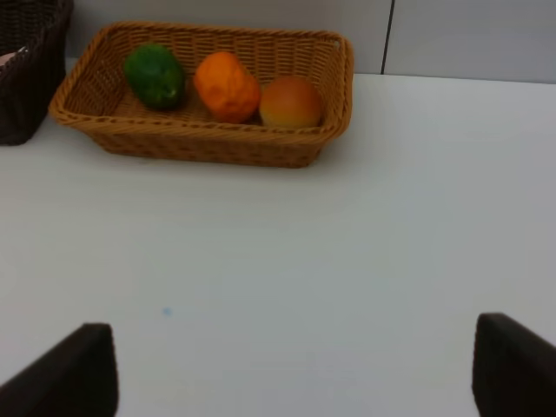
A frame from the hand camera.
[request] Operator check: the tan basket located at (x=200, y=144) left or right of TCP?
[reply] left
